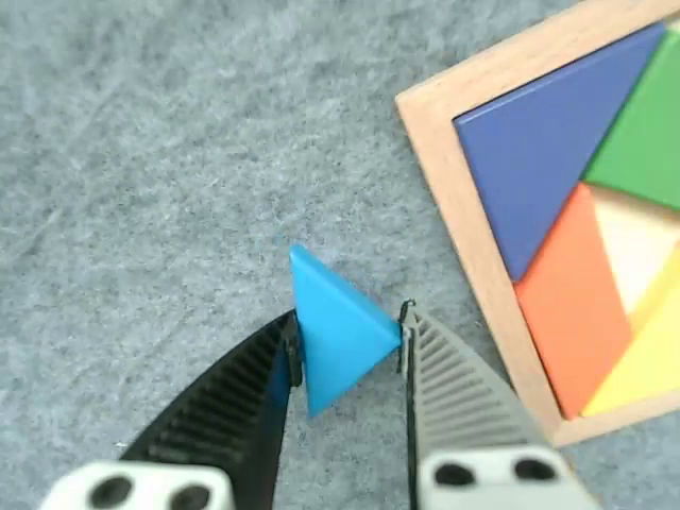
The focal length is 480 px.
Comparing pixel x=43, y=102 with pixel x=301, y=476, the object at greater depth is pixel x=301, y=476.
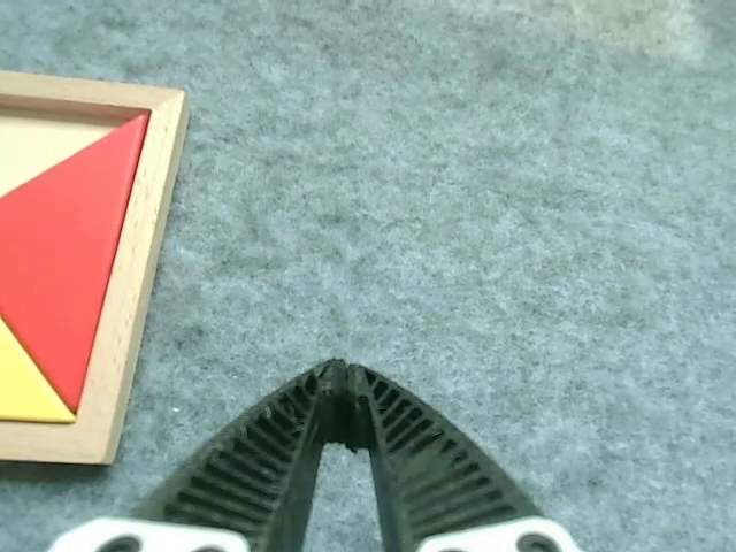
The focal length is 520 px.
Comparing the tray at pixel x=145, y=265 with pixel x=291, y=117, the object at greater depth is pixel x=291, y=117.
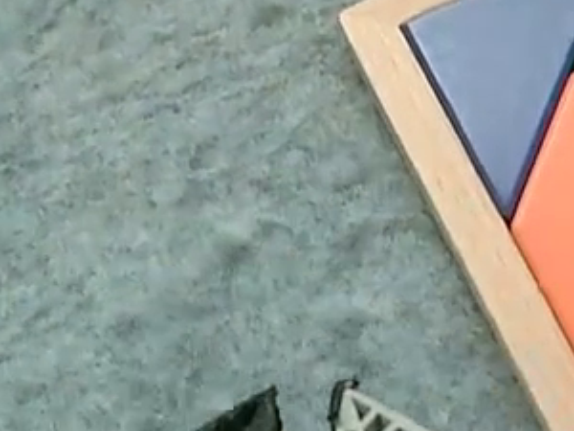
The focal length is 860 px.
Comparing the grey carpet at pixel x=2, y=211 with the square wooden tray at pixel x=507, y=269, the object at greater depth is the grey carpet.
